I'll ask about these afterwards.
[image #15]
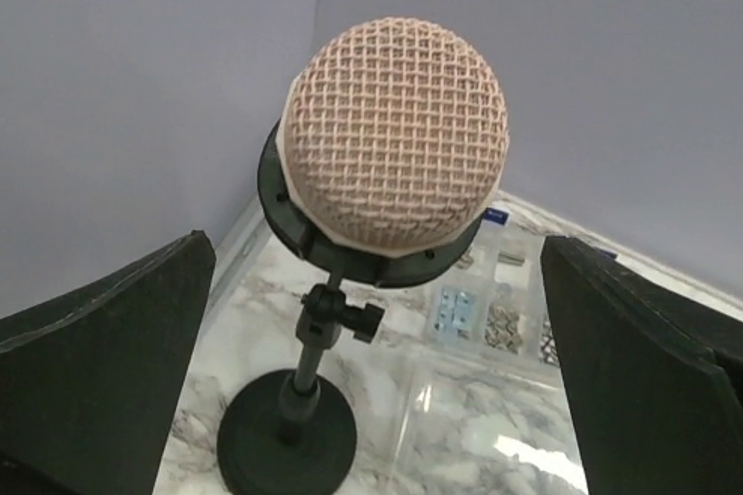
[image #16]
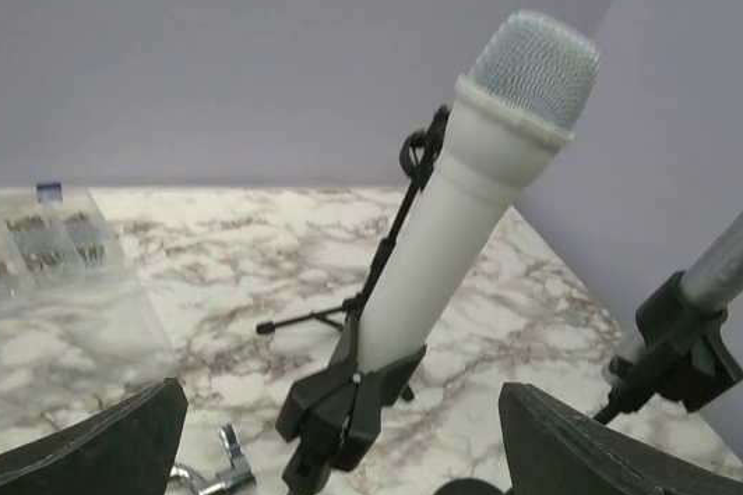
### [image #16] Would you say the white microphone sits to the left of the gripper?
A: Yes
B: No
B

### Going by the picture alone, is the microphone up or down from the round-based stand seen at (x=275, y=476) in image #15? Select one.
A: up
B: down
A

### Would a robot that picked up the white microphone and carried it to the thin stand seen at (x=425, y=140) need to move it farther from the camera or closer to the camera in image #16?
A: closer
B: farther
B

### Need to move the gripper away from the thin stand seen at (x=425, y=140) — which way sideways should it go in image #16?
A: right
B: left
B

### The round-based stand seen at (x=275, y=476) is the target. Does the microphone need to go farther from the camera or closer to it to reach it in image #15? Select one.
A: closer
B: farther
B

